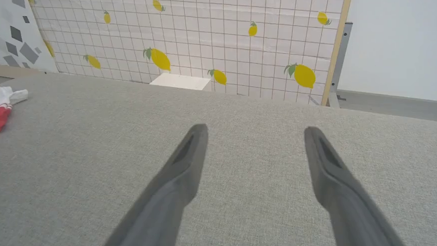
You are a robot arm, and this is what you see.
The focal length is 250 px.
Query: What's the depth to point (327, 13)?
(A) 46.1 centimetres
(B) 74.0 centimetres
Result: B
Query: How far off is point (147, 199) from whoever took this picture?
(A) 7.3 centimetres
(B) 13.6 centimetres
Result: A
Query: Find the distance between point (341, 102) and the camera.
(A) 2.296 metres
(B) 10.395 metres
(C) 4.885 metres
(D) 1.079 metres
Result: D
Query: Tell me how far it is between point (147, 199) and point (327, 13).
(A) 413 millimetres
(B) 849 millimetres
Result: B
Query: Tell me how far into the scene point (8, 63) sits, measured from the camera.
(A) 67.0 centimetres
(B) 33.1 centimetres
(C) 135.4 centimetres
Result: C
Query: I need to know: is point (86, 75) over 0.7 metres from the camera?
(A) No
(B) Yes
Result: B
